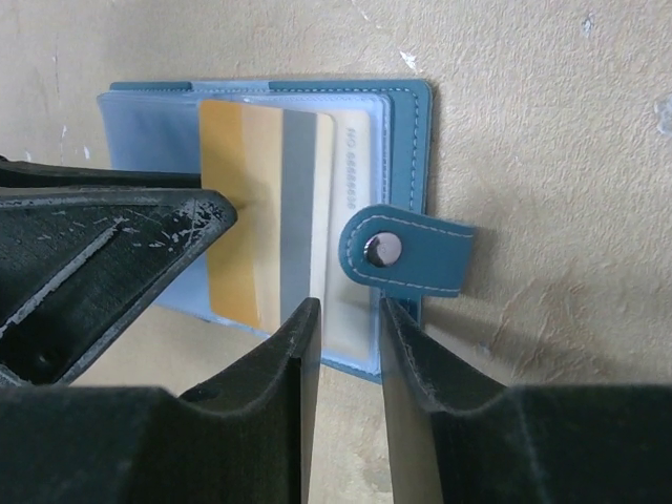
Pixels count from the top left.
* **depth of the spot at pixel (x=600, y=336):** 11.9 cm
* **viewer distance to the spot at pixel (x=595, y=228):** 11.2 cm
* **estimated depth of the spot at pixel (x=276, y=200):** 15.4 cm
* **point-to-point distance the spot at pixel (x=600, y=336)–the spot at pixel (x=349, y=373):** 9.2 cm
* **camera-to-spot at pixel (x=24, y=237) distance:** 13.3 cm
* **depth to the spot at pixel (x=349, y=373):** 17.9 cm
